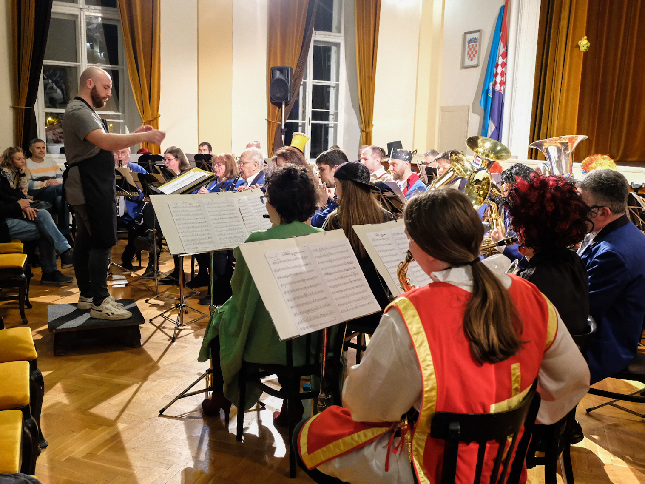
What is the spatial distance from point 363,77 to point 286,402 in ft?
23.4

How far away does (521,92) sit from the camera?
7.43 m

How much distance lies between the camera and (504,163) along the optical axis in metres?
7.66

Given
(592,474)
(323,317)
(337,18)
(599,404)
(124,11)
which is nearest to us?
(323,317)

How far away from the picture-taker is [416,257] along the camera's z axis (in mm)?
1370

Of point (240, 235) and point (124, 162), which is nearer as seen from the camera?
point (240, 235)

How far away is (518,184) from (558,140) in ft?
9.61

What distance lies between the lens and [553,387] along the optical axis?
1.40 metres

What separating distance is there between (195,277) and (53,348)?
70.8 inches

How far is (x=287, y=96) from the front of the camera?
26.4 feet

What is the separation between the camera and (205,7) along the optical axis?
7.83m

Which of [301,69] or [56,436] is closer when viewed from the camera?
[56,436]

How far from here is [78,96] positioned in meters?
3.22

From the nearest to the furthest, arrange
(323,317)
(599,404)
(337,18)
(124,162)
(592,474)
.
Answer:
(323,317)
(592,474)
(599,404)
(124,162)
(337,18)

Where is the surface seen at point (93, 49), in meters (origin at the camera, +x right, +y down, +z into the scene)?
(-3.34, -2.80, 7.82)

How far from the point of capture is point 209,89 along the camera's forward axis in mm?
8038

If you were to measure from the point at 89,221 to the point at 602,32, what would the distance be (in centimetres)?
715

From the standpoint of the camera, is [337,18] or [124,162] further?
[337,18]

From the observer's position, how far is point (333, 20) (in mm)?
8978

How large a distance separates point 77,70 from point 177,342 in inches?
229

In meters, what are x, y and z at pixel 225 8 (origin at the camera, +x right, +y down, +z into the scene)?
(-1.44, -3.44, 7.93)

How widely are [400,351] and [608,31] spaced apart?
7.83 meters

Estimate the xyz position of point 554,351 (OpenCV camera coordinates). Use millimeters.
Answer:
(578, 272, 1344)
